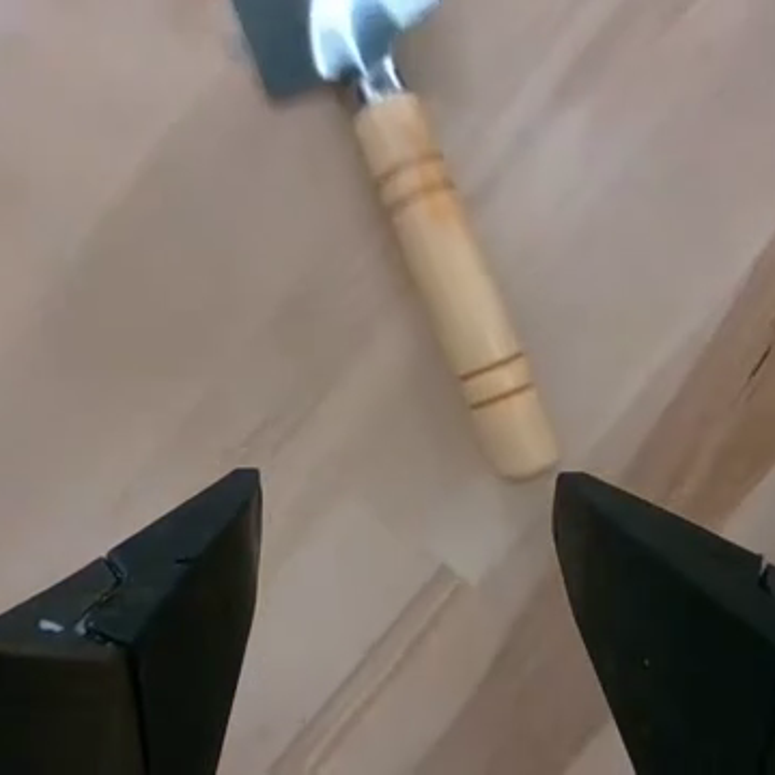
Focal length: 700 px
[request] In top-left-origin pixel coordinates, would checking whether the y of the wooden handle is below the y of the wooden-handled trowel numerically return true?
[reply] no
[request] If the wooden-handled trowel and the wooden handle traded places, would the wooden-handled trowel then be on the left or right of the wooden handle in the photo?
[reply] right
[request] Sliding the wooden handle straight sideways in the image until it meets the wooden-handled trowel, which direction would it travel: left or right?
[reply] left
[request] If the items were listed from top to bottom as they appear in the image, would the wooden handle come after the wooden-handled trowel?
[reply] yes
